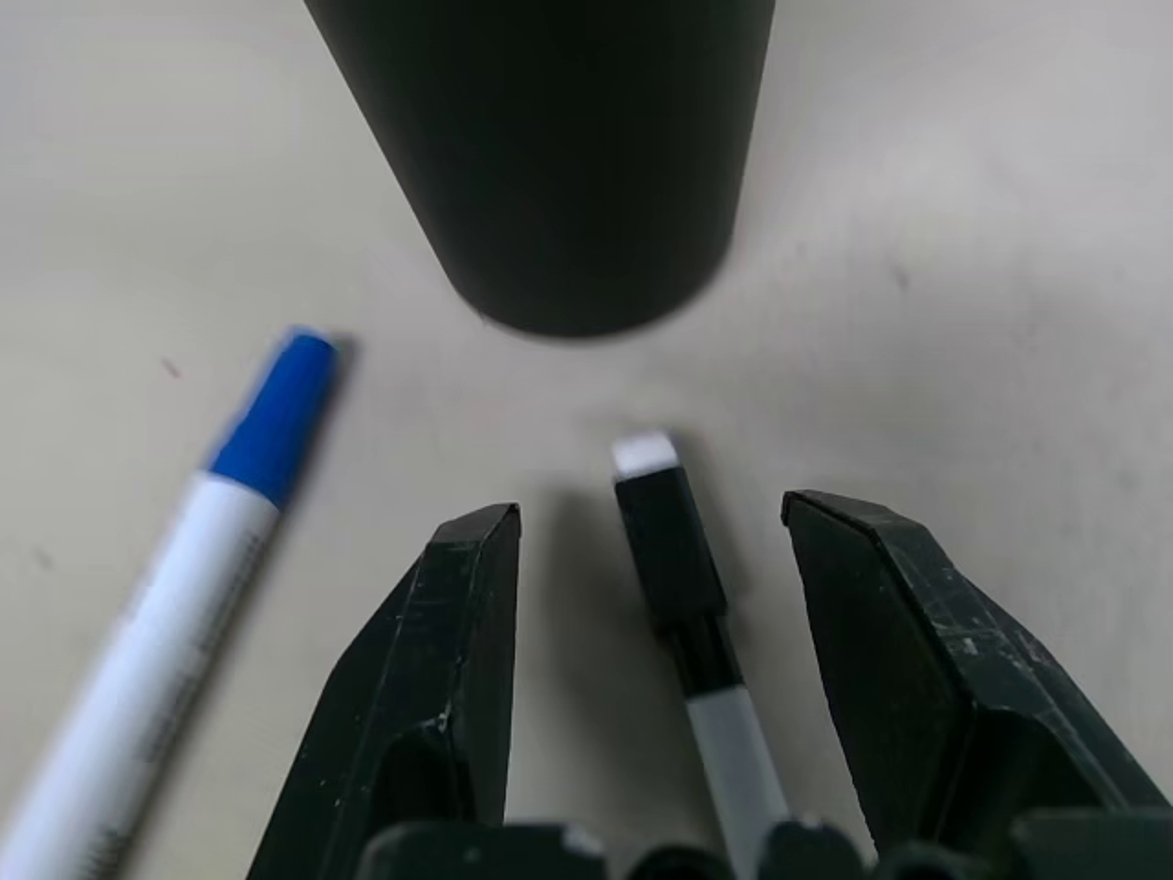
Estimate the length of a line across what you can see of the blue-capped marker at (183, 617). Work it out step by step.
Physical span ≈ 1.5 cm
Opposite edges: (135, 595), (225, 637)
Span in the image = √((225 − 135)² + (637 − 595)²) = 99 px
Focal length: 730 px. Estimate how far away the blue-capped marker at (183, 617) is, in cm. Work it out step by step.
Distance = focal length × physical span ÷ span in the image = 730 × 1.5 ÷ 99 = 11.1 cm
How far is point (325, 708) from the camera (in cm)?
6.5
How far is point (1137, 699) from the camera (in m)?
0.10
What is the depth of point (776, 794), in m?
0.10
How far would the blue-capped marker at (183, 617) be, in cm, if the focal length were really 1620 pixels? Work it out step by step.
Distance = focal length × physical span ÷ span in the image = 1620 × 1.5 ÷ 99 = 24.5 cm
